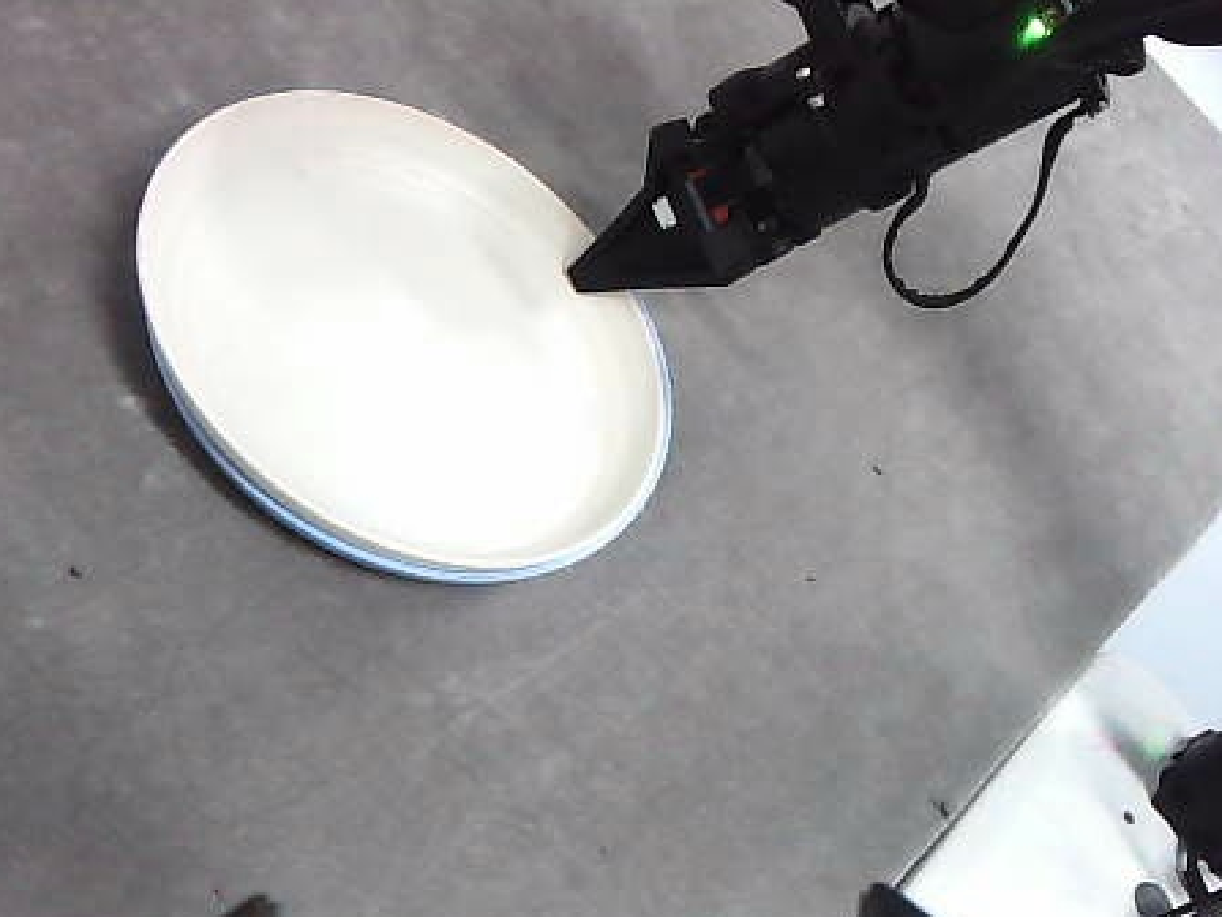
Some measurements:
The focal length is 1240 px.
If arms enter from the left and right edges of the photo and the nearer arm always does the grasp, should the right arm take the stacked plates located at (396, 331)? no
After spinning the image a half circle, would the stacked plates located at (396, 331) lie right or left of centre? right
